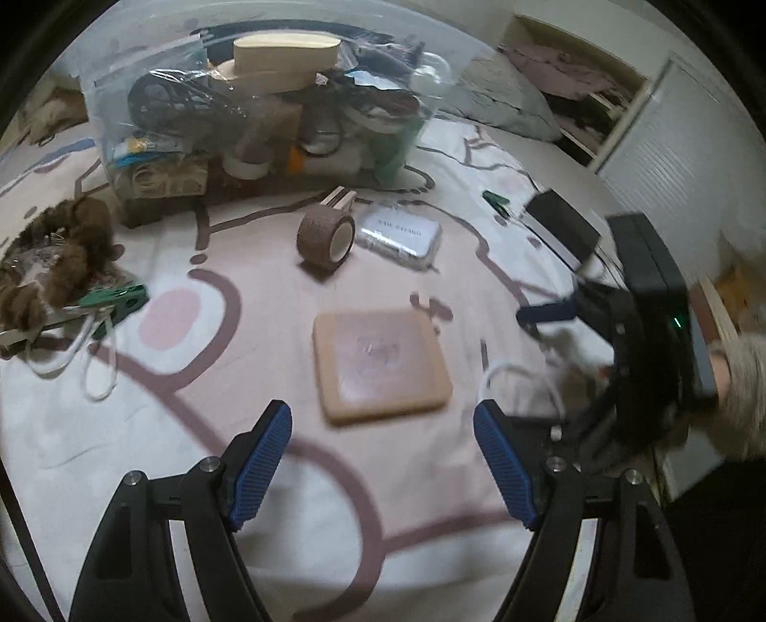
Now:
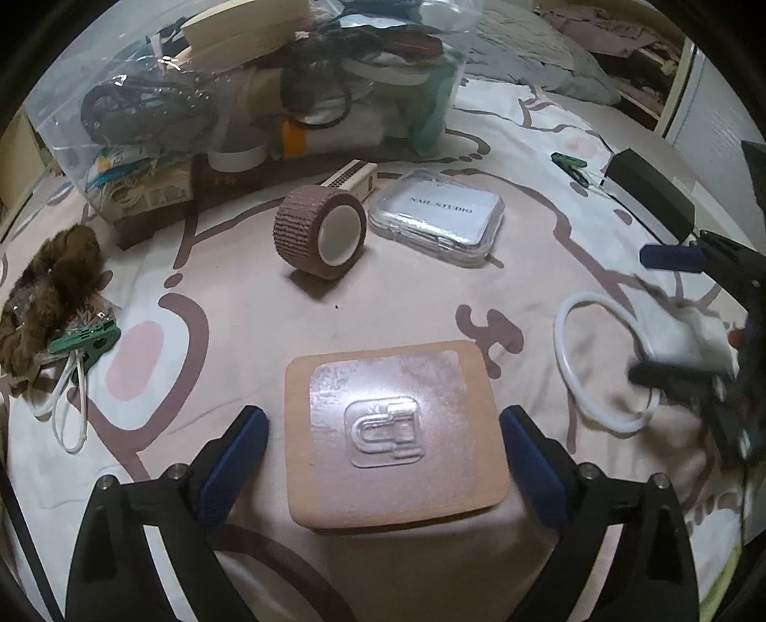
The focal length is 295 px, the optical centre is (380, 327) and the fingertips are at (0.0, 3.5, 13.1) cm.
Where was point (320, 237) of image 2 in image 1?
[331, 241]
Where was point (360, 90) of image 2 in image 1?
[350, 130]
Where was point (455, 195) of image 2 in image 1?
[409, 221]
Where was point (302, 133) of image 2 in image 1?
[302, 158]
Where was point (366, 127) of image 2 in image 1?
[348, 159]
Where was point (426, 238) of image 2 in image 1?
[391, 250]
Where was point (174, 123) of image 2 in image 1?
[212, 128]
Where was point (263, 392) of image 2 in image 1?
[291, 340]
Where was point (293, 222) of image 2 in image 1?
[316, 229]
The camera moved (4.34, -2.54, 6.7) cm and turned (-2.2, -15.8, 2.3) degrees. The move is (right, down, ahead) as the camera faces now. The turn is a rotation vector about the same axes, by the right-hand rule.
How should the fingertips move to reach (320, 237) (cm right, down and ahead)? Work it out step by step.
Match in image 1: (331, 241)
Lens distortion: small
Without the rotation = (331, 241) rotated by (2.2, 15.8, -2.3) degrees = (409, 230)
Shift in x = 409 − 320 = 89 px
Pixels from centre = 409 − 380 = 29 px
Depth = (focal length × move right − pixels from centre × move ahead) ÷ shift = (295 × 4.34 − 29 × 6.7) ÷ 89 = (1280.3 − 194.3) ÷ 89 = 1086 ÷ 89 = 12.2 cm
Right of the camera ≈ -2.6 cm
Down from the camera ≈ -3.9 cm
Offset = (right, down, depth) − fingertips = (-2.6, -3.9, 12.2) − (0.0, 3.5, 13.1) = (-2.6, -7.4, -0.9) cm
Between the fingers? no
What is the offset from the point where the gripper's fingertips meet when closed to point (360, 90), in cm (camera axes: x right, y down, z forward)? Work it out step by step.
Match in image 1: (350, 130)
Lens distortion: significant, but it mostly cancels in the depth
Without the rotation = (350, 130) rotated by (2.2, 15.8, -2.3) degrees = (424, 112)
Shift in x = 424 − 360 = 64 px
Pixels from centre = 424 − 380 = 44 px
Depth = (focal length × move right − pixels from centre × move ahead) ÷ shift = (295 × 4.34 − 44 × 6.7) ÷ 64 = (1280.3 − 294.8) ÷ 64 = 985.5 ÷ 64 = 15.4 cm
Right of the camera ≈ -1.4 cm
Down from the camera ≈ -16.4 cm
Offset = (right, down, depth) − fingertips = (-1.4, -16.4, 15.4) − (0.0, 3.5, 13.1) = (-1.4, -19.9, 2.3) cm
Between the fingers? no
